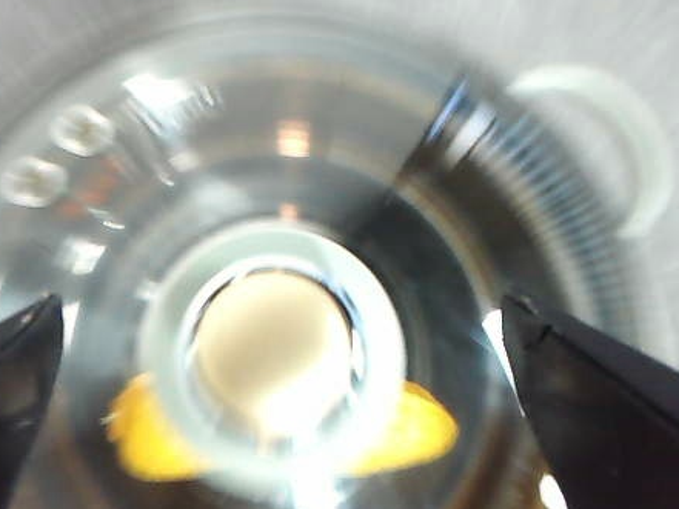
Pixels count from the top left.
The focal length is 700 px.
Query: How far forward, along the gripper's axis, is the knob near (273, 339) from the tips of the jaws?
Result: 2.9 centimetres.
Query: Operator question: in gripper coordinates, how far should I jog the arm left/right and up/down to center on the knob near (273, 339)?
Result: Left by 0.3 centimetres, down by 2.5 centimetres.
